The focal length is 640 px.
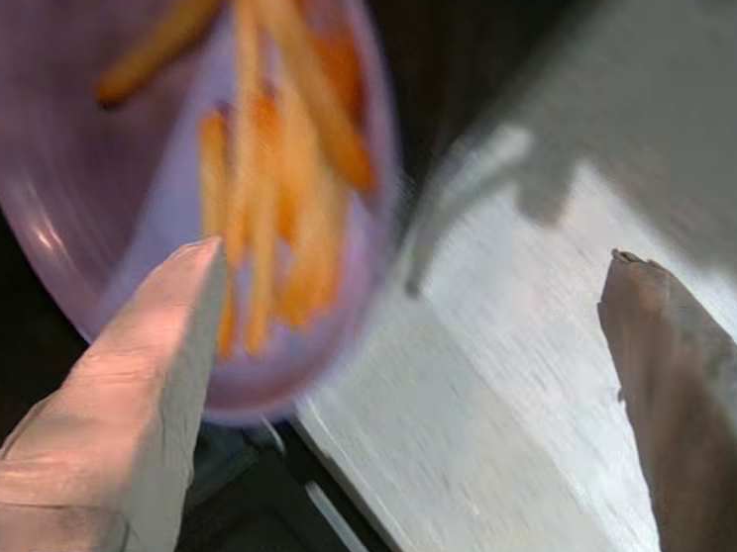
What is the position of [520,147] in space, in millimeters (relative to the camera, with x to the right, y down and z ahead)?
(53, -44, 225)

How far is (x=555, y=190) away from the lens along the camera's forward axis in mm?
223

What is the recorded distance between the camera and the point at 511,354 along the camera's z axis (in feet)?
0.840

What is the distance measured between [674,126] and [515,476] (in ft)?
0.518

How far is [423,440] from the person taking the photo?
0.297 m

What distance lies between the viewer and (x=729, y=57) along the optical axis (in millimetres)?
183

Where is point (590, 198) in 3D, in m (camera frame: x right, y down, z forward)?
(0.075, -0.026, 0.218)

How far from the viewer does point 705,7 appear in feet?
0.596

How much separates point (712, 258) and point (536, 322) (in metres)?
0.065

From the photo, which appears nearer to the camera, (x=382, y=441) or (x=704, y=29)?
(x=704, y=29)

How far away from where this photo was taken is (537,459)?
0.267m

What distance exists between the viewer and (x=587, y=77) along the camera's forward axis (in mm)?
205

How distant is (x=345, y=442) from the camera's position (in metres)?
0.328

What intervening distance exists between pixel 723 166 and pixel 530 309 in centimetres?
8.2

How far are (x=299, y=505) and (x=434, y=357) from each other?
132 millimetres

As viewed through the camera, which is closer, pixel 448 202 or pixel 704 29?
pixel 704 29

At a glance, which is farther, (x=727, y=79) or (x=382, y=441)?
(x=382, y=441)
